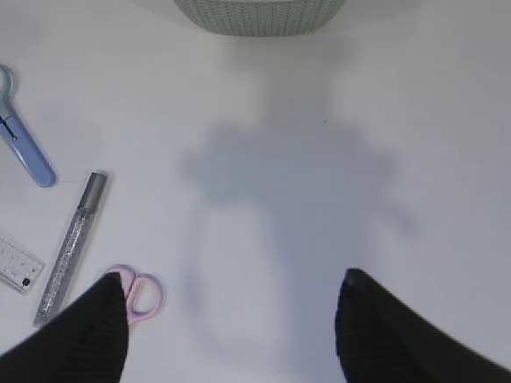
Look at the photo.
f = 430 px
[request] Scanning this image left to right, as in English, would you reach the silver glitter glue tube before or after the centre? Format: JSON
[reply] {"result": "before"}
[request] Turning the picture 90 degrees clockwise into portrait, which half would hold the pink scissors, the bottom or top? Format: JSON
[reply] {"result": "top"}
